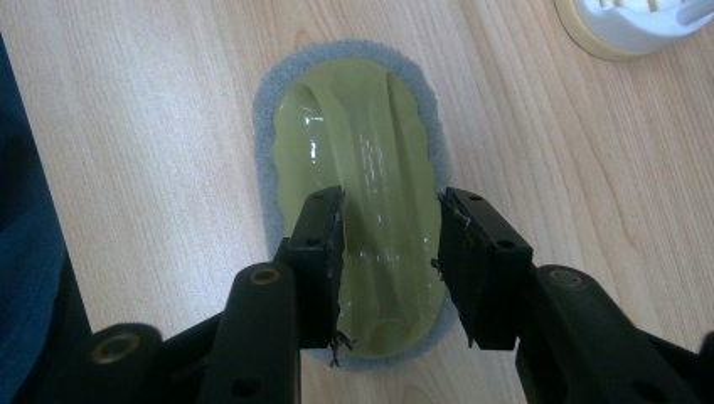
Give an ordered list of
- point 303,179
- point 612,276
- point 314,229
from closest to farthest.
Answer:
point 314,229 < point 303,179 < point 612,276

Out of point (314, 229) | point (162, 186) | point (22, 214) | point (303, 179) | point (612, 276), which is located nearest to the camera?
point (314, 229)

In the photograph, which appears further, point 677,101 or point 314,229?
point 677,101

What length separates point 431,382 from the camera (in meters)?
0.173

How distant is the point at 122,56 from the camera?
0.537 ft

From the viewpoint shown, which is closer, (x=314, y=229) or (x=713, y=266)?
(x=314, y=229)

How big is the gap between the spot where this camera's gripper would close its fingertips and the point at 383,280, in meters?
0.032

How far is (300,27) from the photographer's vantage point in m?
0.172

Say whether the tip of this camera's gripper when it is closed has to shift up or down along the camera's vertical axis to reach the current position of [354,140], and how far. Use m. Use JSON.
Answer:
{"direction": "up", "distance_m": 0.028}

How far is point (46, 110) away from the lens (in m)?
0.160

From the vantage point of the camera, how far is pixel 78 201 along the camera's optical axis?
160 millimetres

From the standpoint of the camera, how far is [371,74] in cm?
13.3

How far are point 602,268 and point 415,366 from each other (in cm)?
10.7

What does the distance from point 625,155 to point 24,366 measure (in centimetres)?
33.9

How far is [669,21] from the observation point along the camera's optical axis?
161 mm

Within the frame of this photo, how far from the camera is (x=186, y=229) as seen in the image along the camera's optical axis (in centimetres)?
16.4

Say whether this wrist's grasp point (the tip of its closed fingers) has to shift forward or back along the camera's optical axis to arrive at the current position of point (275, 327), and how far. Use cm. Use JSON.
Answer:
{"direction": "back", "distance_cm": 5.4}

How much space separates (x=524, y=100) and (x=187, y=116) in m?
0.162

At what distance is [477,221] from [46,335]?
23.9 centimetres

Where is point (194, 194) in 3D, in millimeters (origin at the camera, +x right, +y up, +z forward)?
(-73, 3, 165)

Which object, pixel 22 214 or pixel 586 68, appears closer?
pixel 586 68

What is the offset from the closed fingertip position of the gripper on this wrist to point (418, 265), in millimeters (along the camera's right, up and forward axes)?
(15, -18, 29)

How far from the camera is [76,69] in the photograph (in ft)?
0.530

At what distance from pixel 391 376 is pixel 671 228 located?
163 mm

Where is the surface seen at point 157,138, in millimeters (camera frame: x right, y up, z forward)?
(-90, 28, 164)

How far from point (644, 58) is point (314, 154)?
0.600ft

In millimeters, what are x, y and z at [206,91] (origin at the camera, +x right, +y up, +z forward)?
(-69, 50, 167)
